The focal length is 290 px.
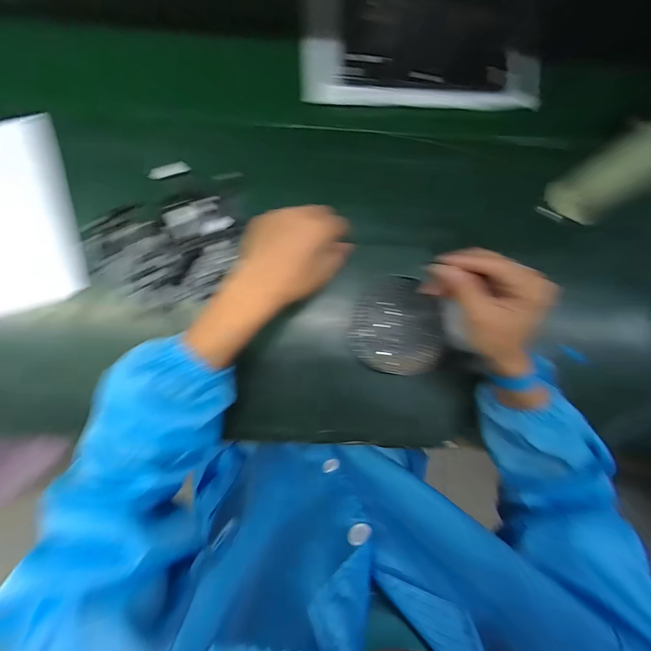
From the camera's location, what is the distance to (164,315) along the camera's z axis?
0.340 meters

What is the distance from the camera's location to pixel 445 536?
0.930 ft

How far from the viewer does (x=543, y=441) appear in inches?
10.80

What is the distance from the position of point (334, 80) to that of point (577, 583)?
22.84 inches

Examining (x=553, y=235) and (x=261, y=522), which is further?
(x=553, y=235)

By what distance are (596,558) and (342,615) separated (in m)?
0.232

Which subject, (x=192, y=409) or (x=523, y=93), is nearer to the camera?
(x=192, y=409)

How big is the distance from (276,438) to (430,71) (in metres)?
0.507

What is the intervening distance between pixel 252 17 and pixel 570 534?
787mm

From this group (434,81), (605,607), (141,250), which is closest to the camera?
(605,607)

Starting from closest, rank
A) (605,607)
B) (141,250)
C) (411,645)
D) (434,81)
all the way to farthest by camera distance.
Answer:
(411,645), (605,607), (141,250), (434,81)

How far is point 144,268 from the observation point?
33.4 centimetres

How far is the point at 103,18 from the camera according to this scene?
15.98 inches

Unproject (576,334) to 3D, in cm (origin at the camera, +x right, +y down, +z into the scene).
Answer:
(34.1, 1.3, 39.4)

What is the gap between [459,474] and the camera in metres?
0.495

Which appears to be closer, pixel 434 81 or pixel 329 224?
pixel 329 224

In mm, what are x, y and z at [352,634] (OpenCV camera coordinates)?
(16, 189, 177)

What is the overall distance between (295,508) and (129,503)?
16.0 cm

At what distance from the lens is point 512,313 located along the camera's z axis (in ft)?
0.740

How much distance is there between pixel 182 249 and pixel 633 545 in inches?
20.94

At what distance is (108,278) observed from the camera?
334 mm

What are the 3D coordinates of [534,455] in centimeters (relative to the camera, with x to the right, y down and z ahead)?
(20.7, 12.9, 28.7)

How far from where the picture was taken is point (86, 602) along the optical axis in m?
0.169
